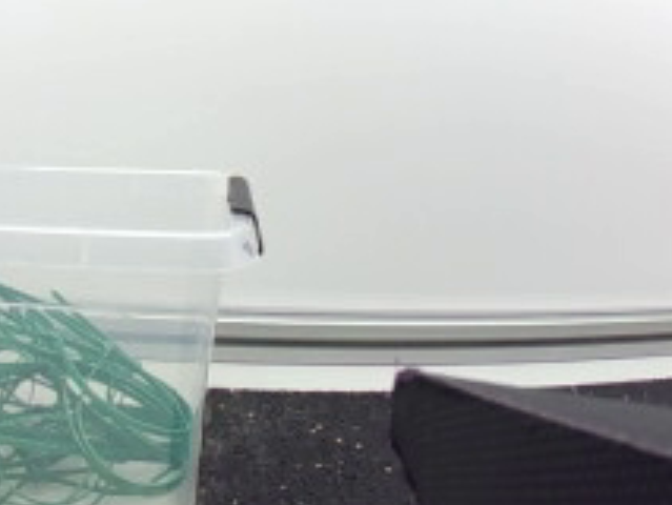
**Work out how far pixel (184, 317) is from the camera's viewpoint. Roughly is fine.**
12 inches

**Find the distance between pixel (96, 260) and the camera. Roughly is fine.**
11 inches

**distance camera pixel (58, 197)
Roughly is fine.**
17 inches

